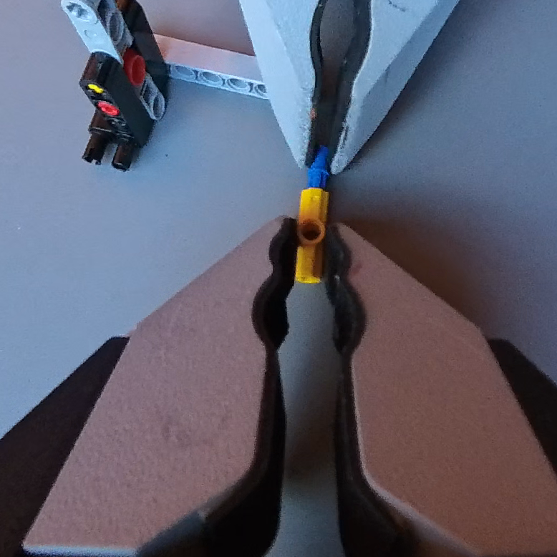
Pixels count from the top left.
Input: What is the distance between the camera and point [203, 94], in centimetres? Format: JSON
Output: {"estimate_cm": 16.8}
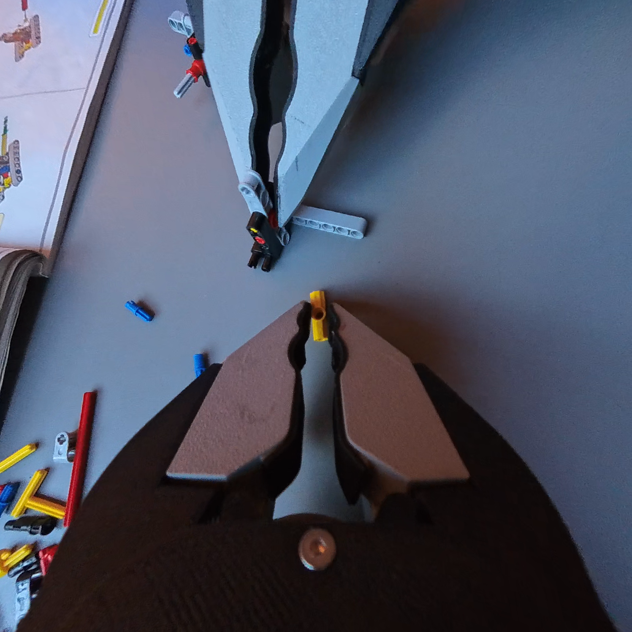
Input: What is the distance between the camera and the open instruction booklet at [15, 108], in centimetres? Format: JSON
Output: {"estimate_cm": 23.7}
